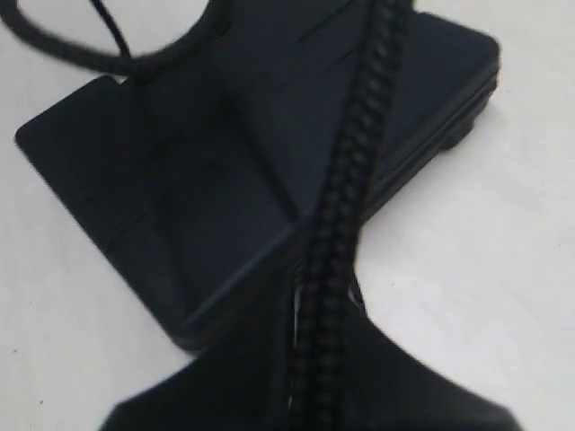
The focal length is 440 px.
**Question:** Straight-line distance, the spot at <222, 388> to the spot at <490, 265>? Use mm. Tell me briefly.
**Answer:** ~239 millimetres

**Question:** Guess how far the spot at <198, 262> is from the lens. Use mm. Tell me briefly.
**Answer:** The camera is 228 millimetres from the spot at <198, 262>.

**Question:** I'm wondering how far the spot at <473, 277> is from the spot at <198, 262>. Use mm. Tell me briefly.
**Answer:** Approximately 159 millimetres.

**Question:** Distance of the spot at <349, 362> from the lens? Use mm. Tell me briefly.
**Answer:** About 71 millimetres.

**Question:** Figure out whether the spot at <250, 104> or the spot at <222, 388> is nearer the camera. Tell me briefly.
**Answer:** the spot at <222, 388>

**Question:** How far does the spot at <349, 362> sit from the spot at <250, 104>? Use mm. Tell me briefly.
**Answer:** Best guess: 232 millimetres.

**Question:** If I'm looking through this camera, how far away is the spot at <473, 277>? Use mm. Tell me briefly.
**Answer:** I'd say 260 millimetres.

**Question:** Depth reading at the spot at <490, 265>? Use mm. Tell me briefly.
**Answer:** It's about 262 millimetres away.

